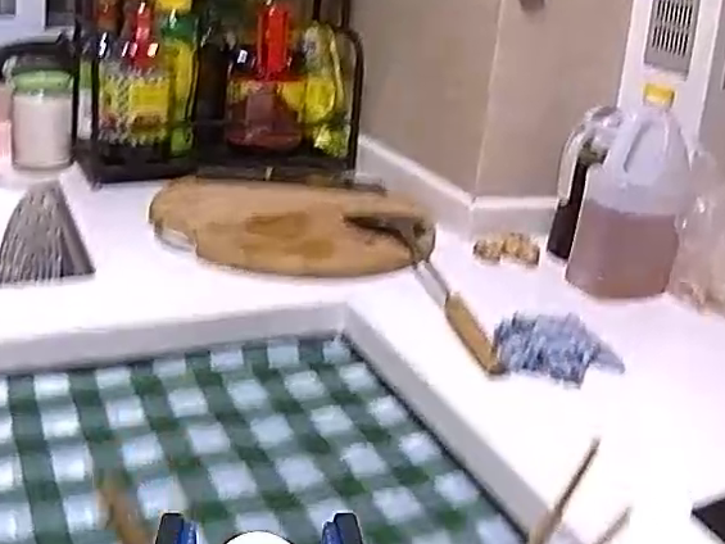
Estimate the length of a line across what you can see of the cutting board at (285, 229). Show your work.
True size ≈ 33.3 cm
Edges: (148, 219), (432, 241)
Size in the image = √((432 - 148)² + (241 - 219)²) = 285 px
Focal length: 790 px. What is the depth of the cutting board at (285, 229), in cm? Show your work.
Distance = focal length × true size / size in the image = 790 × 33.3 / 285 = 92.3 cm
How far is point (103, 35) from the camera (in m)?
1.037
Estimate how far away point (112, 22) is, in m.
1.033
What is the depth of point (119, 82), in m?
1.024
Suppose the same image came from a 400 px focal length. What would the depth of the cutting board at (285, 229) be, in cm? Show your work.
Distance = focal length × true size / size in the image = 400 × 33.3 / 285 = 46.7 cm
